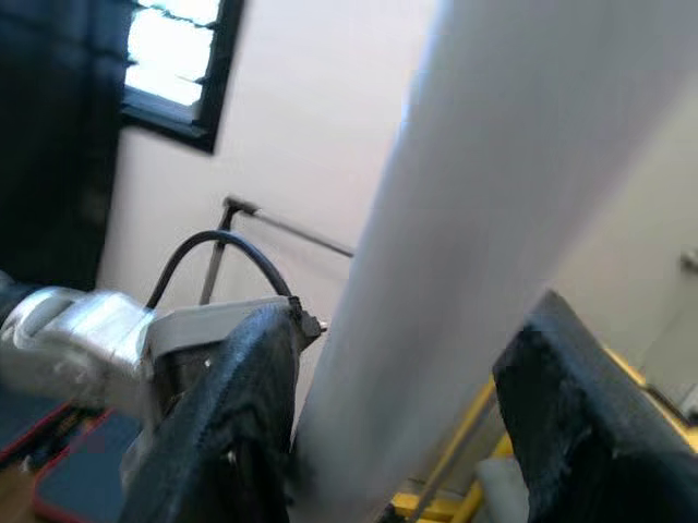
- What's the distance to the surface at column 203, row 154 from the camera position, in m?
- ~0.944 meters
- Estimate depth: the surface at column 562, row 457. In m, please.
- ~0.064 meters
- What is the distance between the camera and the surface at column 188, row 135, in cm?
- ~94.0 centimeters
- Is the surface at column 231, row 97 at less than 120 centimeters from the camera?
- Yes
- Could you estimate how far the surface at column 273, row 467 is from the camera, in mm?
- ~66 millimeters
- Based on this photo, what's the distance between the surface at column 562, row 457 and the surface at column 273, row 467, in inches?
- ~1.7 inches
